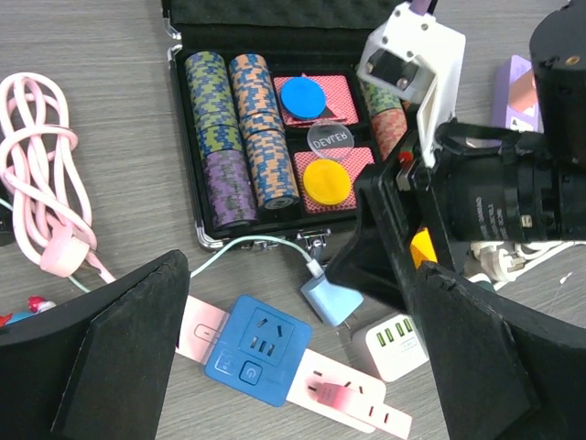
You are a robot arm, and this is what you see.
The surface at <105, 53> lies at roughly sixteen inches from the camera.
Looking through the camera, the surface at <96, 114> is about fifteen inches away.
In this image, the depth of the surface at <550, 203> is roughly eight inches.
